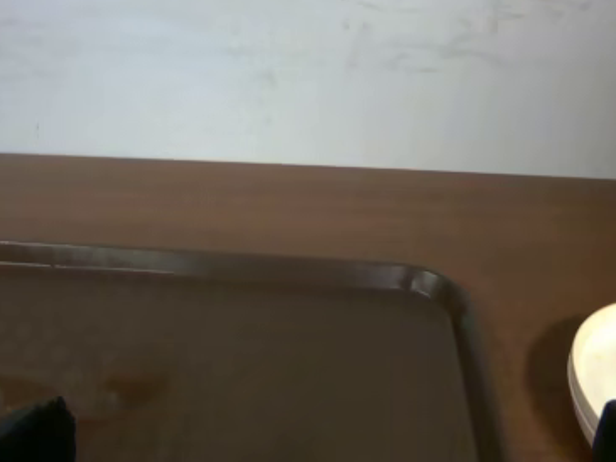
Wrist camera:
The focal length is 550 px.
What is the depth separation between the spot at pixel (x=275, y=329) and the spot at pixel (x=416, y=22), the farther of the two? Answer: About 17.3 cm further away.
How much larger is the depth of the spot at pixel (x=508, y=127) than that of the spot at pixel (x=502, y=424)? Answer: 30.1 cm.
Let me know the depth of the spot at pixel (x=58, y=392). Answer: The camera is 32.7 cm from the spot at pixel (x=58, y=392).
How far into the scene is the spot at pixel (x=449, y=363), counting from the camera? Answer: It's roughly 34.8 cm from the lens.
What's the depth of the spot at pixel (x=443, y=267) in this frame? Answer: It's 44.9 cm away.
